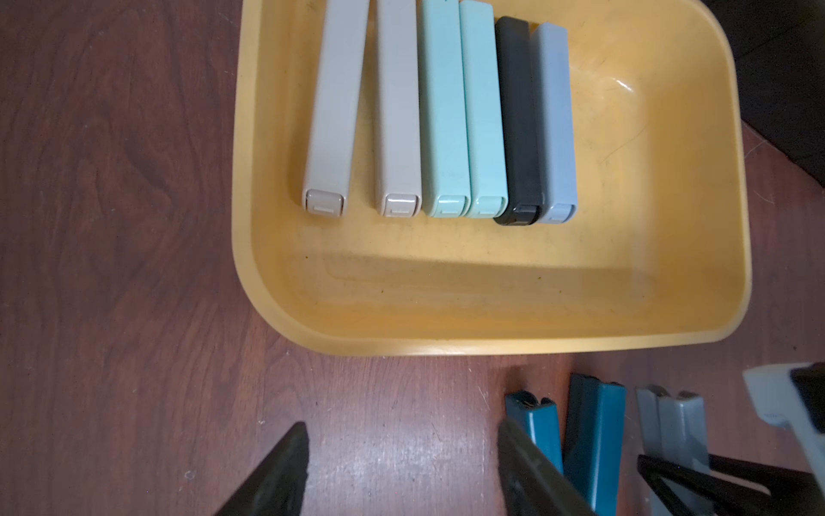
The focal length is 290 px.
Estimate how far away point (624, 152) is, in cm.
28.3
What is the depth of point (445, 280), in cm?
22.3
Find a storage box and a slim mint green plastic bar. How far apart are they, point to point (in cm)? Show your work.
Storage box: at (634, 276), depth ≈ 27.6 cm
Slim mint green plastic bar: at (445, 162), depth ≈ 19.3 cm
Difference across the image ≈ 20.6 cm
Depth difference = 27.6 - 19.3 = 8.3 cm
Distance = sqrt(difference across the image^2 + depth difference^2) = sqrt(20.6^2 + 8.3^2) = 22.2 cm
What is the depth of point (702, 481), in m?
0.196
